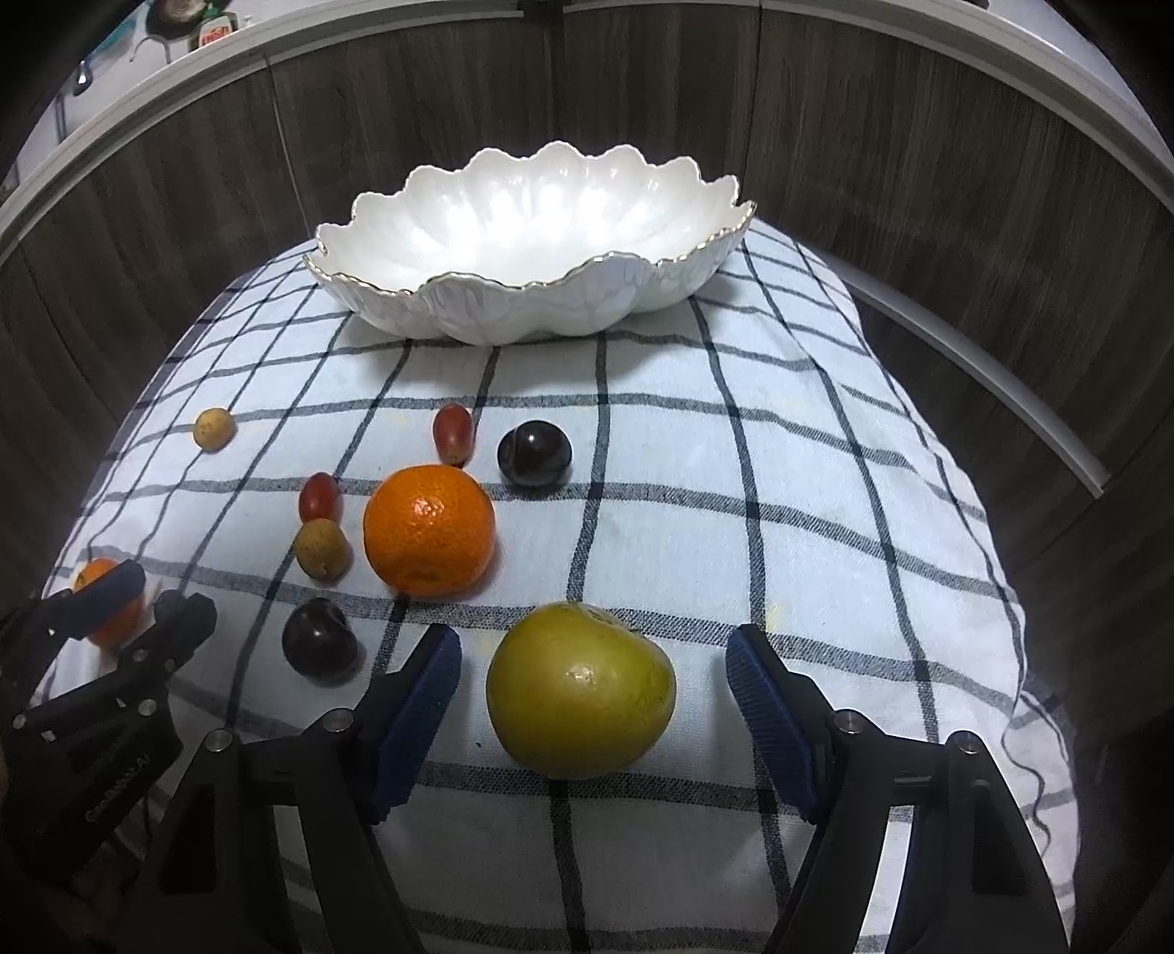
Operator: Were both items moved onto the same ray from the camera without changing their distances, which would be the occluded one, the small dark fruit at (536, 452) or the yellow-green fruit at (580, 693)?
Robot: The small dark fruit
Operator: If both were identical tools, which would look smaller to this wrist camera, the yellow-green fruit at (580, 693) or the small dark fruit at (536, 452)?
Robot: The small dark fruit
